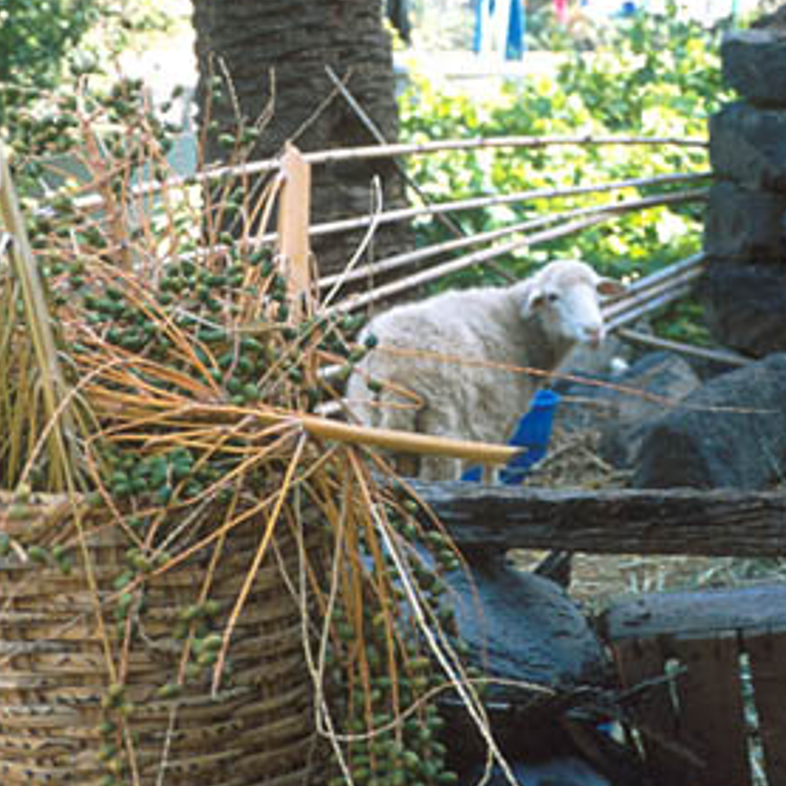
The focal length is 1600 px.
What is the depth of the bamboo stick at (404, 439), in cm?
185.8
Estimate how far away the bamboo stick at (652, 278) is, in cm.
682.8
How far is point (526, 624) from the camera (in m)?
2.611
